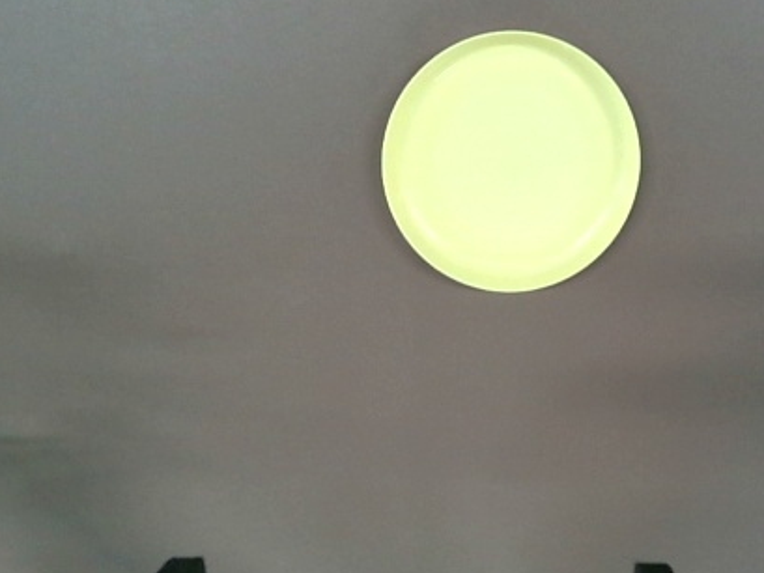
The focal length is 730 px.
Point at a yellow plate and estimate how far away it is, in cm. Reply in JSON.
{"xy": [510, 139], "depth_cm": 52.2}
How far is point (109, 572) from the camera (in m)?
0.639
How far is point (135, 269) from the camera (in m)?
0.560
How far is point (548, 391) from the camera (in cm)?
57.9
